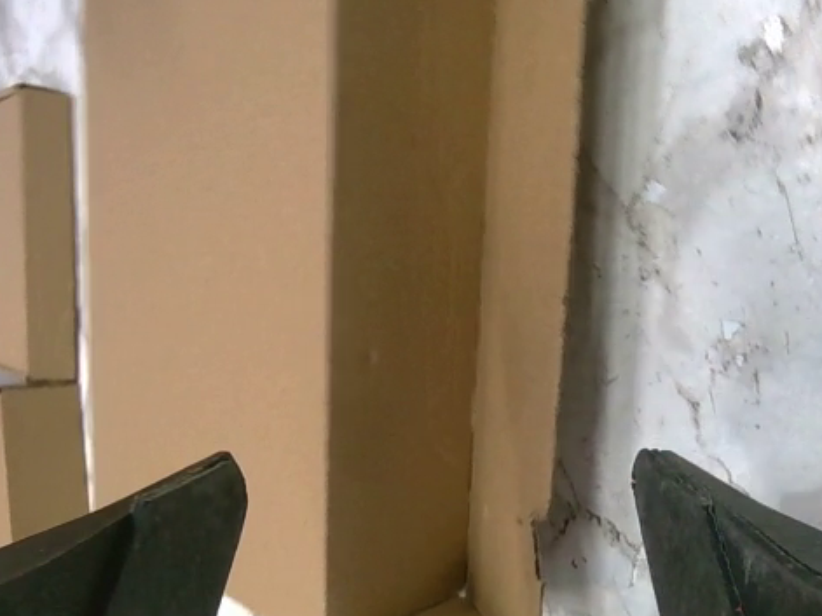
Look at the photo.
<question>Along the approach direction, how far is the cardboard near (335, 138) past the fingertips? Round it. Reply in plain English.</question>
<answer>Only counting the approach direction, the cardboard near (335, 138) is forward of the fingertip plane by 0.09 metres.</answer>
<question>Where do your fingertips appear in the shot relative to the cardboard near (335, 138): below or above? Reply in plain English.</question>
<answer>In the shot, the fingertips are below the cardboard near (335, 138).</answer>
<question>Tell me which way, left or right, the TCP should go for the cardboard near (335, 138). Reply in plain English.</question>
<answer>The cardboard near (335, 138) is positioned to the gripper's left.</answer>
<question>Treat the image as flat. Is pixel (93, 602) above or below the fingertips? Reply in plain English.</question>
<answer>In the image, pixel (93, 602) is below the fingertips.</answer>
